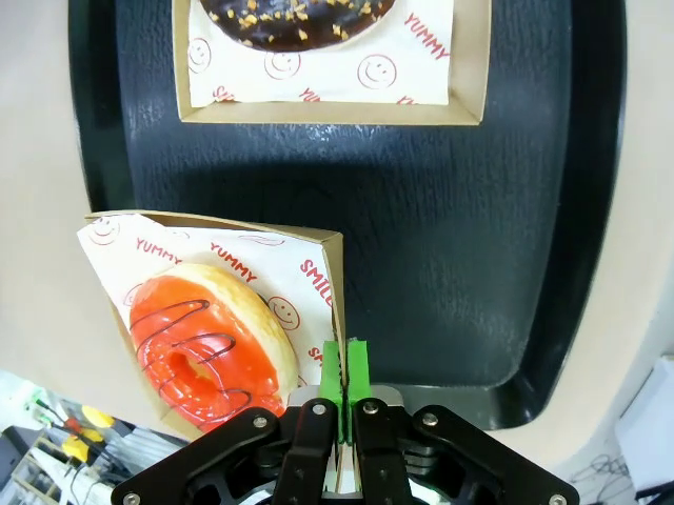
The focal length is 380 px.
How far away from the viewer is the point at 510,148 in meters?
0.170

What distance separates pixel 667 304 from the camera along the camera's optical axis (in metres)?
1.055

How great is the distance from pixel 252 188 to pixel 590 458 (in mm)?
2062

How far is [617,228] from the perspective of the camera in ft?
0.592

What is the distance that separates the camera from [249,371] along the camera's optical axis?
0.450 ft

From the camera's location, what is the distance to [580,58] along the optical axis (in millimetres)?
139

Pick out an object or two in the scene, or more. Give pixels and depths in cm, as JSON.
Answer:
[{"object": "black tray", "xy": [474, 263], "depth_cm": 20.0}, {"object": "box wall", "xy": [335, 305], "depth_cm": 13.9}, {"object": "red donut", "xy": [205, 347], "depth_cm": 13.7}]

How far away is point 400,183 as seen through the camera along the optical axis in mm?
187

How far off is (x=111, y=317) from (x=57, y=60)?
0.206m

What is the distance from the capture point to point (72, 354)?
313 mm

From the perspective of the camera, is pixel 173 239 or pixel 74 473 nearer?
pixel 173 239

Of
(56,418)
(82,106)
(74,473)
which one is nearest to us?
(82,106)

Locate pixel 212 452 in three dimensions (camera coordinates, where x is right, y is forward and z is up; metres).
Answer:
(-0.032, 0.082, -0.047)

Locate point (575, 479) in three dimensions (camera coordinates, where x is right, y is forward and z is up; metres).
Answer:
(1.235, 1.519, -1.155)

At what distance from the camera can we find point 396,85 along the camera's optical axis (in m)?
0.159

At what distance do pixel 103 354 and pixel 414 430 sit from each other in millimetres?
320

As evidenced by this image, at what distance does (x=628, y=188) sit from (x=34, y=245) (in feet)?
1.438

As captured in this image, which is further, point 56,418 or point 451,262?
point 56,418
